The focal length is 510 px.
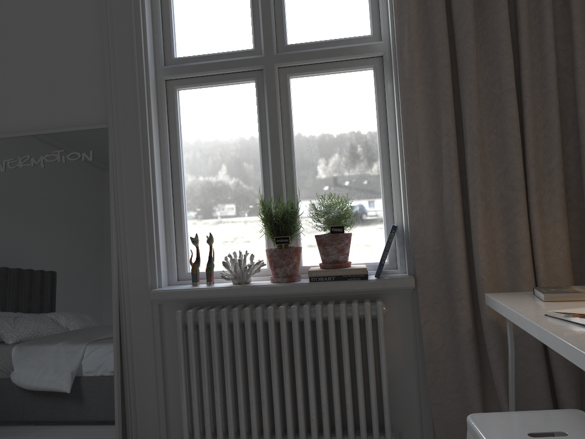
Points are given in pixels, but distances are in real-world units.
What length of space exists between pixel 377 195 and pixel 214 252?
773 millimetres

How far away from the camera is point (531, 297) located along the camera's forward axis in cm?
159

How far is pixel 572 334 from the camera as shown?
3.59ft

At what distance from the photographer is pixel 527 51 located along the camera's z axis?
73.6 inches

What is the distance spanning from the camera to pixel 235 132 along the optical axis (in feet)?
7.49

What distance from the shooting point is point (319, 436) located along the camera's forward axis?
2.01 m

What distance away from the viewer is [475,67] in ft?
6.14

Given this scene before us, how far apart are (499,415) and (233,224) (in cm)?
135

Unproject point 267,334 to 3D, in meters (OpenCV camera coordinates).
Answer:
(-0.10, 0.48, 2.09)

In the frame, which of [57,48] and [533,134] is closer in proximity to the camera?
[533,134]

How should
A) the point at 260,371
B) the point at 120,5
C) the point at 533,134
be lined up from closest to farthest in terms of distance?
the point at 533,134 < the point at 260,371 < the point at 120,5

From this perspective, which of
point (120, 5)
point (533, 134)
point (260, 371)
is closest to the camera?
point (533, 134)

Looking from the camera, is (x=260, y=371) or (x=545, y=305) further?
(x=260, y=371)

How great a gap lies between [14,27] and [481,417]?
2.45 meters

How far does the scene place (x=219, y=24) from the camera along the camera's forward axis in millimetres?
2296

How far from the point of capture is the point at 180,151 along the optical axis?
7.54 ft

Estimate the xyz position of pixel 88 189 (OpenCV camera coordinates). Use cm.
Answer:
(-89, -12, 221)

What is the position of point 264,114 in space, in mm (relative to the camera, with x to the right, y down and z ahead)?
(-122, -458, 2239)

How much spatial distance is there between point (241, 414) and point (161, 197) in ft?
3.23

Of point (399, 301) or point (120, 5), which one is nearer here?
point (399, 301)

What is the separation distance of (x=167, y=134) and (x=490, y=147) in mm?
1366

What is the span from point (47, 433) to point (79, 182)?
1.08 m

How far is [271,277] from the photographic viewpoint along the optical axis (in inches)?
84.4
